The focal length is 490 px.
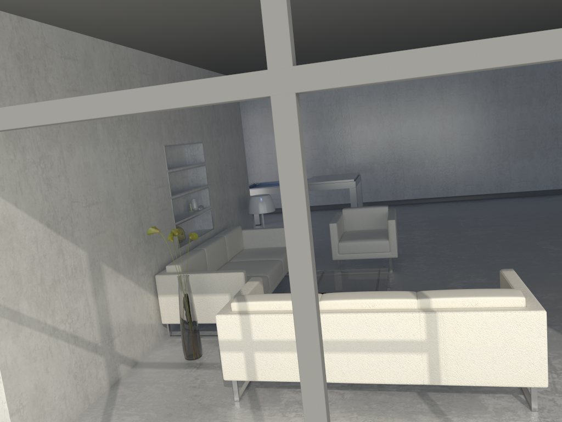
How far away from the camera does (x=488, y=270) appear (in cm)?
524

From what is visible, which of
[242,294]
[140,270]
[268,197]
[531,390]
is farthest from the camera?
[268,197]

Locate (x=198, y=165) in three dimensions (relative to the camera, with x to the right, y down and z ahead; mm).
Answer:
(-890, -497, 5281)

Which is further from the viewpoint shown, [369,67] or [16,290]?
[16,290]

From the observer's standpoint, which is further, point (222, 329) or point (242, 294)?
point (242, 294)

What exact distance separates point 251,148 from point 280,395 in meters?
7.88

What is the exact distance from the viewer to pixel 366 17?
3.87m

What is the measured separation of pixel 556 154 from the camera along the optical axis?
9201 mm

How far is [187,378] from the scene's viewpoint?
350cm

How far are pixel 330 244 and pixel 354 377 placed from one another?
4380 mm

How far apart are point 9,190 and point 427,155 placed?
8380 millimetres

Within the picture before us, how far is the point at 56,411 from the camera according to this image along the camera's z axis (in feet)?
9.71

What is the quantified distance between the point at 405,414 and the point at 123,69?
3252 millimetres

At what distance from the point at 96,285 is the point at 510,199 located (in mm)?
8271

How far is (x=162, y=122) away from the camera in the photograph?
453 centimetres

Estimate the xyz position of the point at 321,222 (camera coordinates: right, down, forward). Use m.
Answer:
(0.75, 0.22, 9.02)

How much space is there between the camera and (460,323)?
8.82 feet

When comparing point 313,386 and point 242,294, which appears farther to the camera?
point 242,294

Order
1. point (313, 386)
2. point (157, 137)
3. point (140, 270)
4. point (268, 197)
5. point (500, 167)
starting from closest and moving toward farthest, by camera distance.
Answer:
point (313, 386), point (140, 270), point (157, 137), point (268, 197), point (500, 167)

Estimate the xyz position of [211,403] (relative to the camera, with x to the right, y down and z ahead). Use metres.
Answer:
(-0.45, 1.24, 3.13)

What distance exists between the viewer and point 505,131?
9342 mm

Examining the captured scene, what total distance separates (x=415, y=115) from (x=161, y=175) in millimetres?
6633

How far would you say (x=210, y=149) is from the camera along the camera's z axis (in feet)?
18.5
